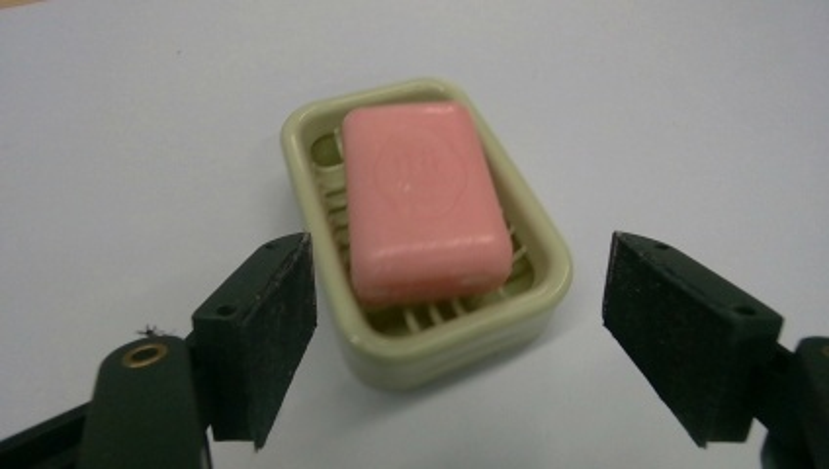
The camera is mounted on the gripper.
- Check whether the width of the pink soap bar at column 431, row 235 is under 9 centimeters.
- Yes.
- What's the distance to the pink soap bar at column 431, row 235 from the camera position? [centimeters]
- About 13.7 centimeters.
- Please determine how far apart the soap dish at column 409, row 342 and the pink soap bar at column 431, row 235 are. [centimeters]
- About 3.5 centimeters.
